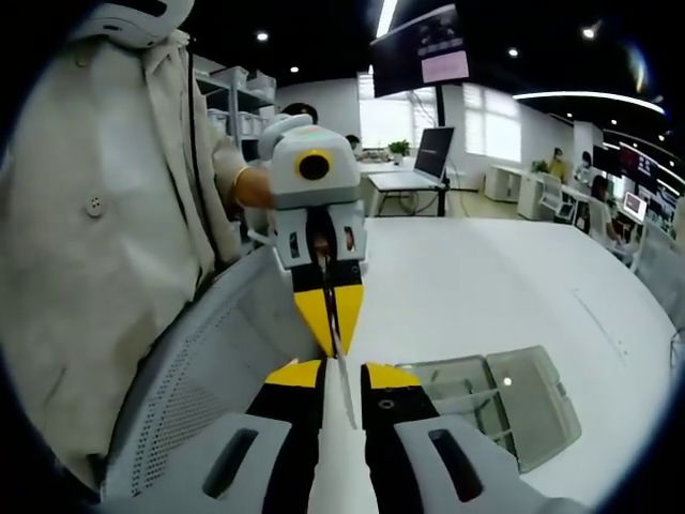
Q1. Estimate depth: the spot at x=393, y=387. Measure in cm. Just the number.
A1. 8.0

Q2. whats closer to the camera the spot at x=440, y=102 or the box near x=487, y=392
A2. box near x=487, y=392

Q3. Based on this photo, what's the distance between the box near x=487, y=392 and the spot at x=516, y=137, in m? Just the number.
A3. 5.922

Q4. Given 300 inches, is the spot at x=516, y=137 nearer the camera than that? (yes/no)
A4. yes

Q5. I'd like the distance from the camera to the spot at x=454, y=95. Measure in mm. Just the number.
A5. 3457

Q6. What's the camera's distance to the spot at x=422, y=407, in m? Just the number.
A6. 0.065

